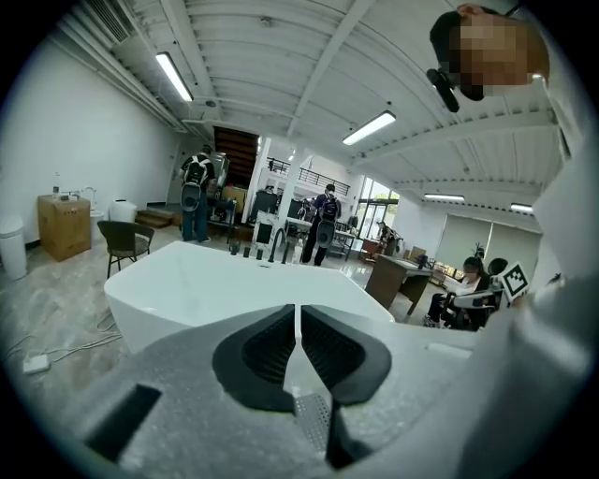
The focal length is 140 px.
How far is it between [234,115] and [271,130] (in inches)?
38.07

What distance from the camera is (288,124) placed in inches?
105.84

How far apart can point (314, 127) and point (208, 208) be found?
2.876 meters

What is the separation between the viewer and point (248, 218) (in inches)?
141.07

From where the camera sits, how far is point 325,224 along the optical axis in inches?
95.92

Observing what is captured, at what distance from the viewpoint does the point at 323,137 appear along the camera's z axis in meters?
2.953

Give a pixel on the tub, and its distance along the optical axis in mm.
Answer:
(216, 286), 638 mm

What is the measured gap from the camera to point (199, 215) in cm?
224.8

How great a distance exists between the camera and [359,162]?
321.1 centimetres

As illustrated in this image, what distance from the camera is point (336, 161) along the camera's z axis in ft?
11.364

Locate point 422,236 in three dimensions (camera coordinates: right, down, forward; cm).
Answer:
(462.8, -2.5, 433.7)

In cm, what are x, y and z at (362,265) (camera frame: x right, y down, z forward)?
(180.6, 81.6, 381.3)

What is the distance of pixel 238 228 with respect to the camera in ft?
10.453

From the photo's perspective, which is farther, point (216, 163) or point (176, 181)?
point (176, 181)

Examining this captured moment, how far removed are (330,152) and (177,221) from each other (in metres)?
4.298

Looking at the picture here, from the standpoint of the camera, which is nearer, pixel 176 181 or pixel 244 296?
pixel 244 296

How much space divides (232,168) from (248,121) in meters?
1.907
